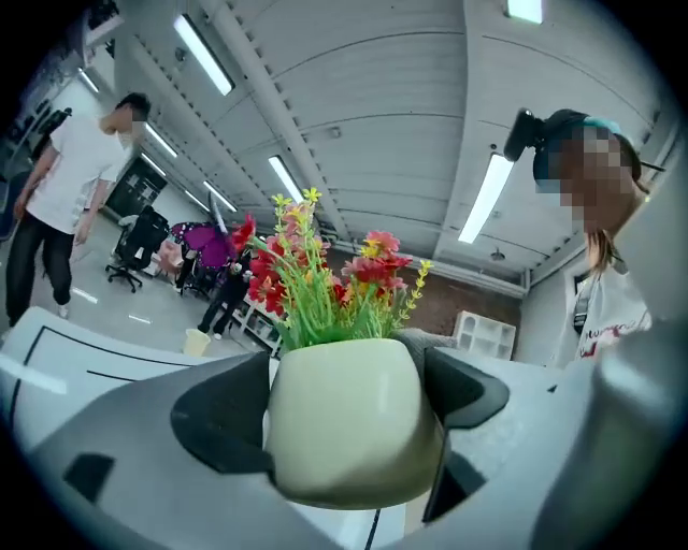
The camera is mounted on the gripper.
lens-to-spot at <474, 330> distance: 2.17 m
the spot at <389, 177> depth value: 1.99 m
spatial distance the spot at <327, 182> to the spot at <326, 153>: 0.57 m
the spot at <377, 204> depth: 2.55 m
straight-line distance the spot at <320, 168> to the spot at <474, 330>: 3.59 m
